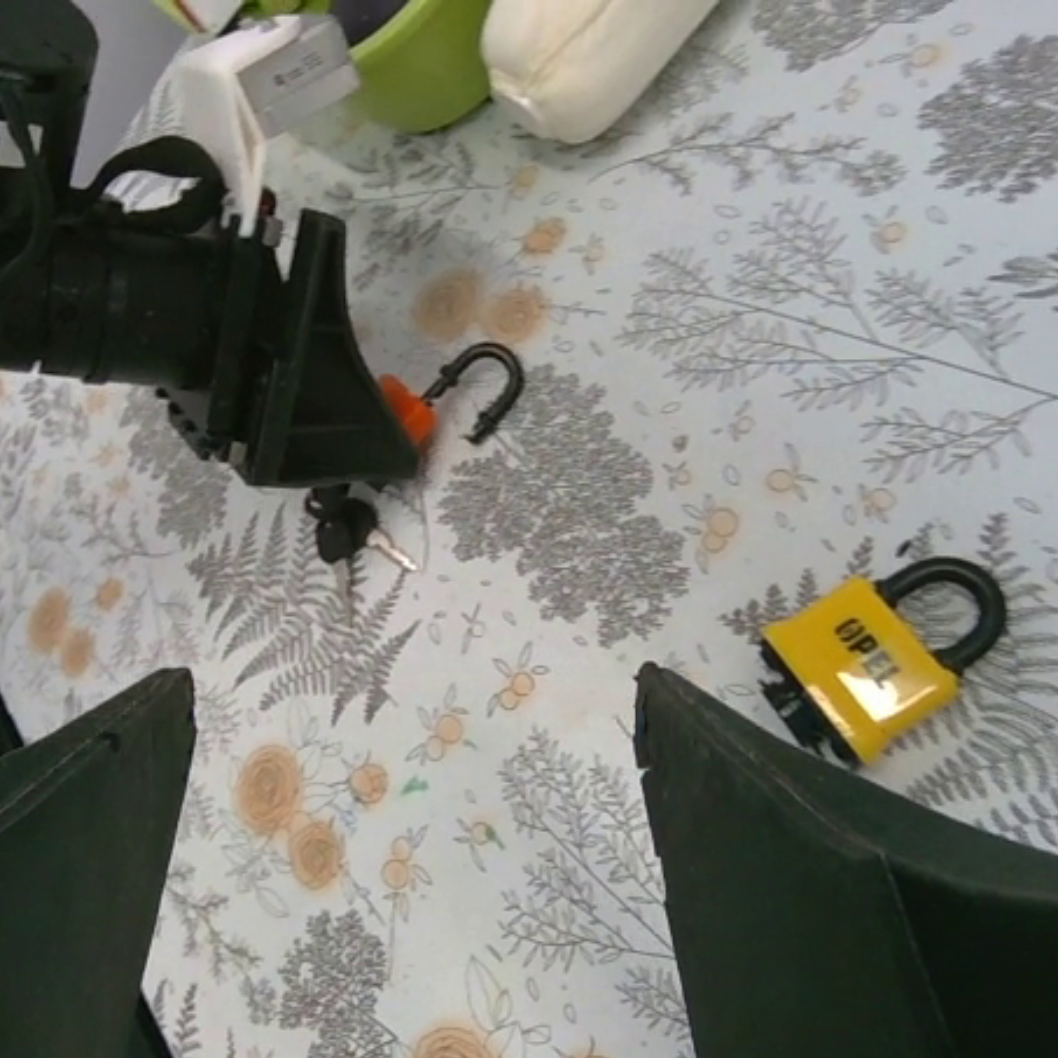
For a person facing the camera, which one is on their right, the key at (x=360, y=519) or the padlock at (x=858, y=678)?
The key
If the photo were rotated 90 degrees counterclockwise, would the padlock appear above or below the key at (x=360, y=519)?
Above
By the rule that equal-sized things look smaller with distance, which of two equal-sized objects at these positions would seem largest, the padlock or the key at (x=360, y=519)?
The padlock
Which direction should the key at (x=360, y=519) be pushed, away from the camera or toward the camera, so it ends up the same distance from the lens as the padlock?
Toward the camera
